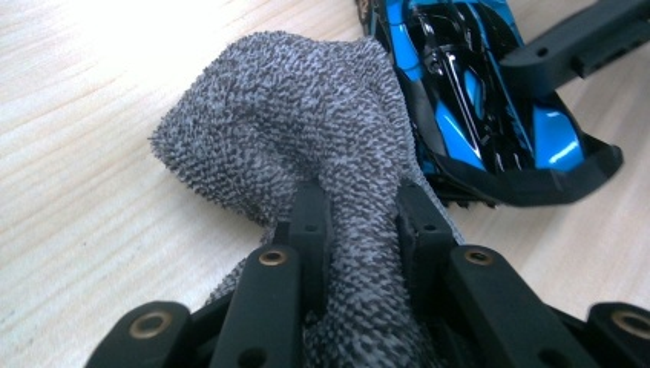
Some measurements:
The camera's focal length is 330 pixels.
**Given the spot at pixel (361,338) and the grey nubby terry cloth seen at (307,146), return the one closer to the camera.**
the spot at pixel (361,338)

**i need the depth for the spot at pixel (361,316)**
66 millimeters

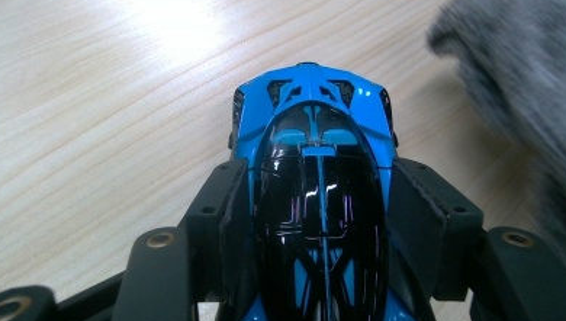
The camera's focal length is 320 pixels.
**Given the spot at pixel (211,106) and the blue toy car seen at (312,201), return the one closer to the camera.**
the blue toy car seen at (312,201)

**i need the depth for the spot at pixel (260,201)**
92 millimeters

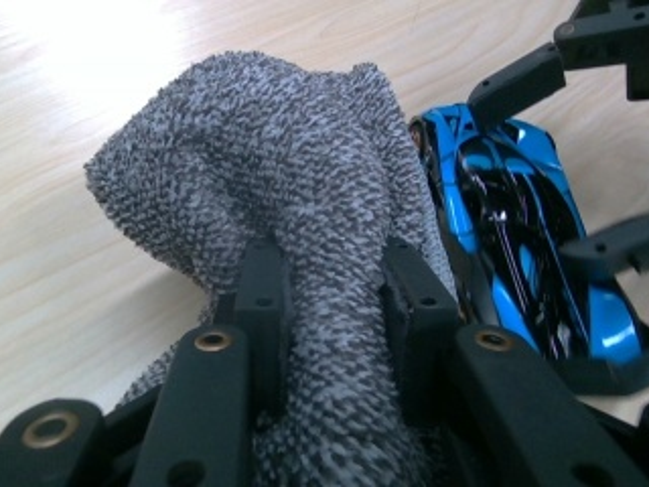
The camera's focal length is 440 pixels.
**Given the spot at pixel (422,230) and the spot at pixel (317,416), return the one closer to the camera.**
the spot at pixel (317,416)

**i need the depth for the grey knitted cloth seen at (280,173)**
85 millimeters

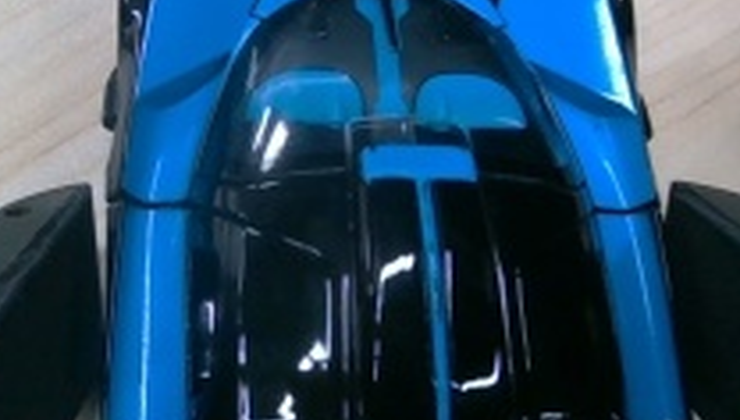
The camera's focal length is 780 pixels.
**Given the blue toy car seen at (375,197) and the spot at pixel (40,165), return the one closer to the camera.**
the blue toy car seen at (375,197)

**i need the depth for the spot at pixel (442,65)**
86 millimeters

